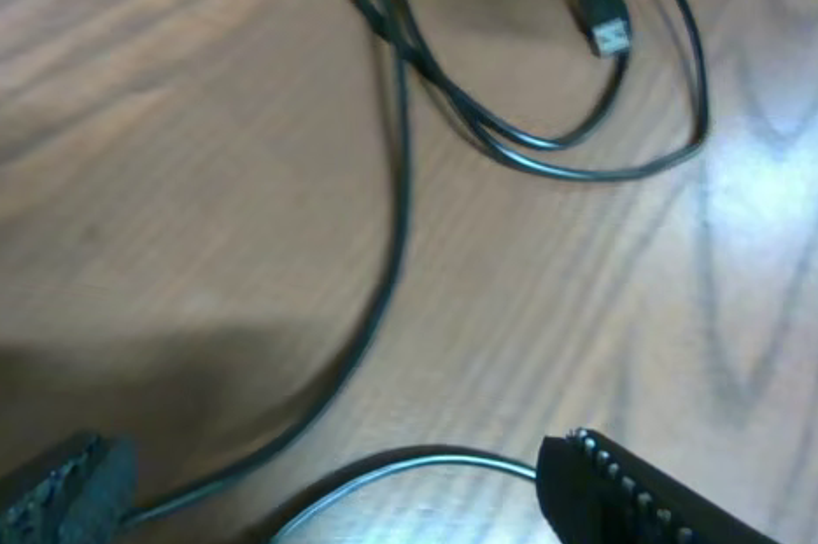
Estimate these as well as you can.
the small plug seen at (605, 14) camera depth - 250 mm.
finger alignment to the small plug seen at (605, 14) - 118 mm right / 61 mm up.
